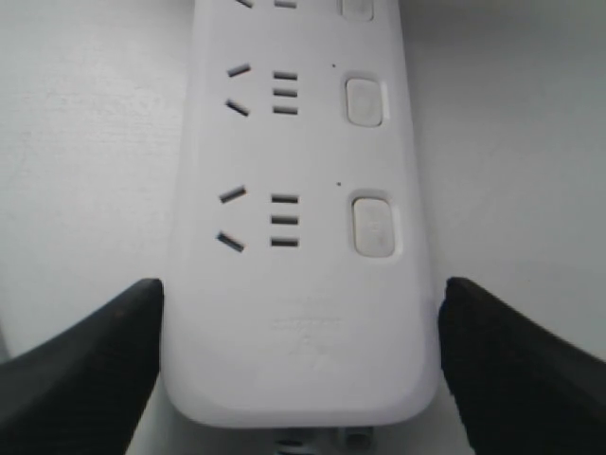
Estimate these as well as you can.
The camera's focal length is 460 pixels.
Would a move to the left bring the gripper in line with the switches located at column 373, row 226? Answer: no
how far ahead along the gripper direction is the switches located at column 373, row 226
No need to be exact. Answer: 1 cm
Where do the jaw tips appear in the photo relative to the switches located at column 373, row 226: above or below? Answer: below
